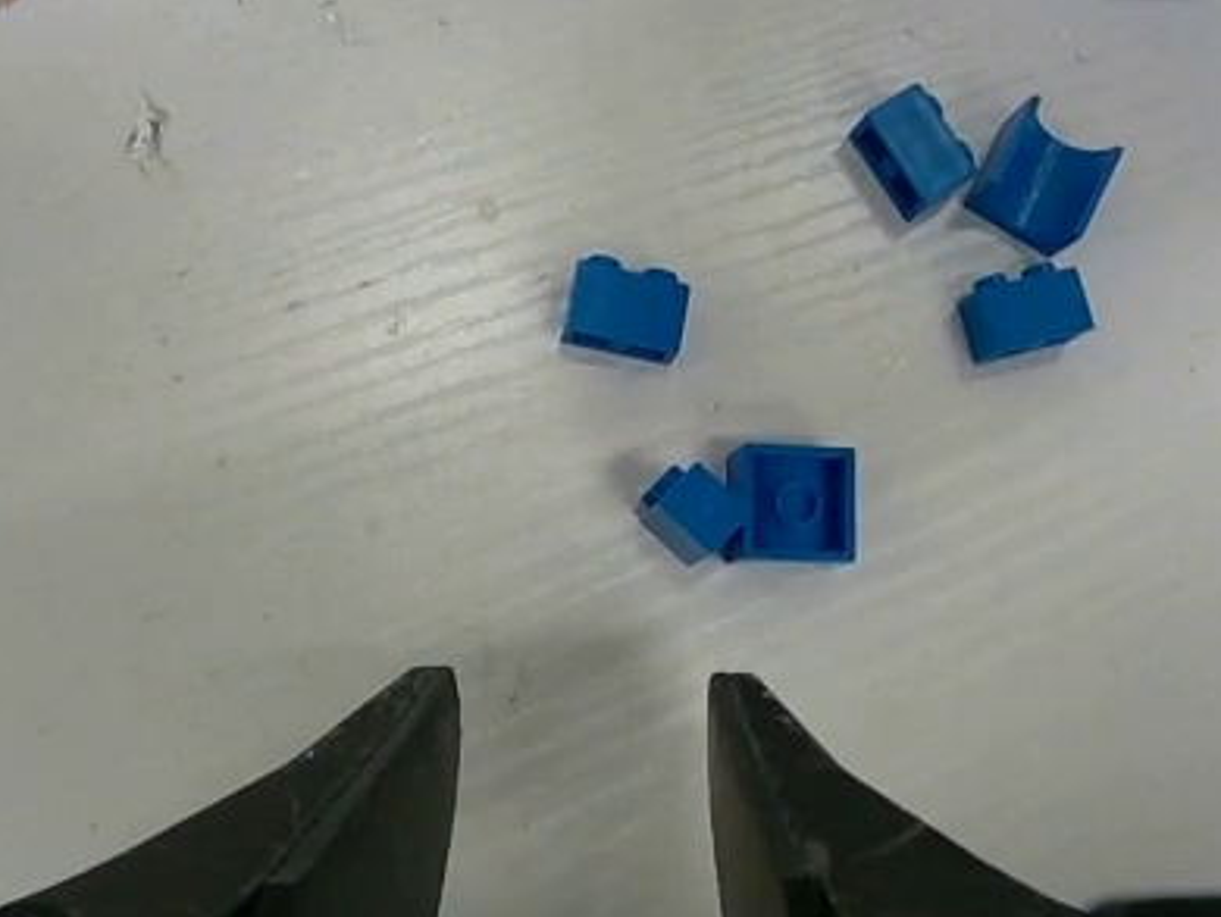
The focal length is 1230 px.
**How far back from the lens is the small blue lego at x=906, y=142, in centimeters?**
Close to 17.2 cm.

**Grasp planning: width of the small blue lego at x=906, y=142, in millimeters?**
12 mm or so.

